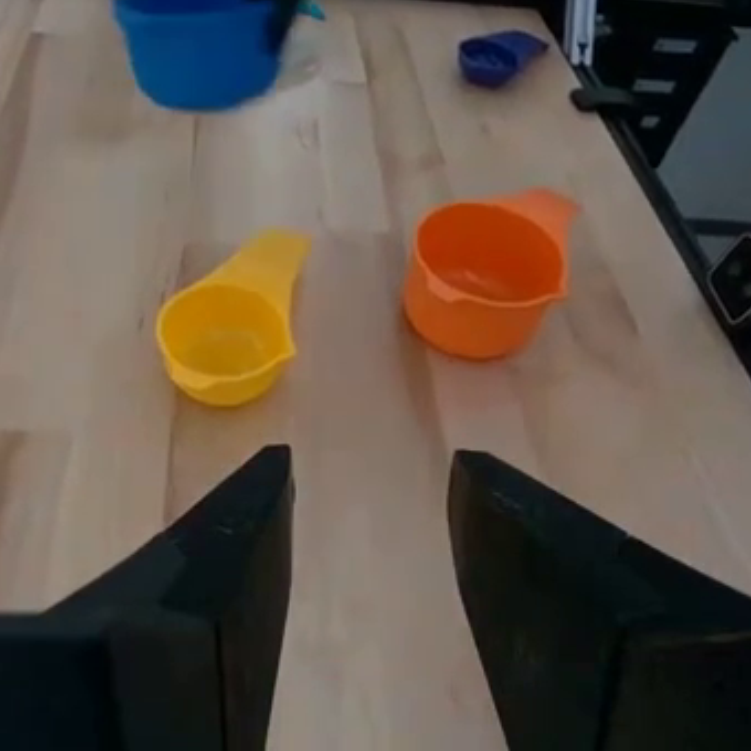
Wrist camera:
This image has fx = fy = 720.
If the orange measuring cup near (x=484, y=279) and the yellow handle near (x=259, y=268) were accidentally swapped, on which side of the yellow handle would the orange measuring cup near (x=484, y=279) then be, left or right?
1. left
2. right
1. left
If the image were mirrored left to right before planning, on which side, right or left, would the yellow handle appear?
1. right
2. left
1. right
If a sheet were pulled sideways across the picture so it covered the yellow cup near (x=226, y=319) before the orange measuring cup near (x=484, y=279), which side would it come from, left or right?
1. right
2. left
2. left
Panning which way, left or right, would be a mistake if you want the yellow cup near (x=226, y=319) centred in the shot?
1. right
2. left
1. right
